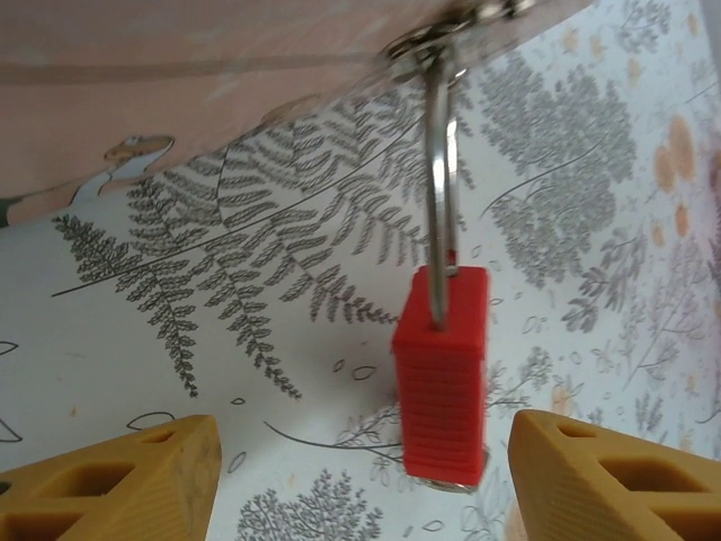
- How would the gripper need to translate, in its own coordinates, for its tips to touch the padlock @ (439, 338)?
- 1.7 cm to the right, 1.6 cm up, 1.3 cm forward
